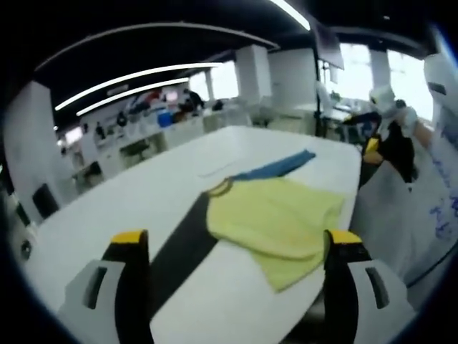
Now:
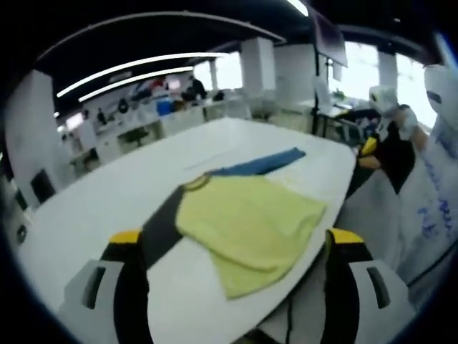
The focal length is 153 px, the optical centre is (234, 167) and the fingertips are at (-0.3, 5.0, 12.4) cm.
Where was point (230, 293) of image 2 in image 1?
[277, 285]
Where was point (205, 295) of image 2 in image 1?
[252, 292]
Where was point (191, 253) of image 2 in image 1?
[230, 254]
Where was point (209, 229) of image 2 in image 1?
[242, 230]
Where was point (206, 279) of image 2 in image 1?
[250, 277]
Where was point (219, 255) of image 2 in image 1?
[258, 252]
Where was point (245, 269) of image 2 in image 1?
[286, 260]
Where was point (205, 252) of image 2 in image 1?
[244, 252]
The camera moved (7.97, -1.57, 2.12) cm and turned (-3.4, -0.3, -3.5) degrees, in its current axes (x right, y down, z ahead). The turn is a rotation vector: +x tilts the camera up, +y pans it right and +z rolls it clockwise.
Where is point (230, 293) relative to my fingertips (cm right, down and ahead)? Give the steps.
Match in image 1: (277, 285)
Lens distortion: too large to triangulate
Depth by eye ≈ 21.8 cm
Right of the camera ≈ -0.9 cm
Down from the camera ≈ 23.9 cm
Offset = (right, down, depth) − fingertips = (-0.9, 23.9, 21.8) − (-0.3, 5.0, 12.4) = (-0.6, 18.9, 9.4) cm
Between the fingers? no
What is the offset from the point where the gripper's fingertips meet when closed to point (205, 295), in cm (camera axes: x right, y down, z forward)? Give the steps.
Match in image 1: (252, 292)
Lens distortion: too large to triangulate
Depth by eye ≈ 21.4 cm
Right of the camera ≈ -5.8 cm
Down from the camera ≈ 24.8 cm
Offset = (right, down, depth) − fingertips = (-5.8, 24.8, 21.4) − (-0.3, 5.0, 12.4) = (-5.5, 19.8, 9.0) cm
Between the fingers? no
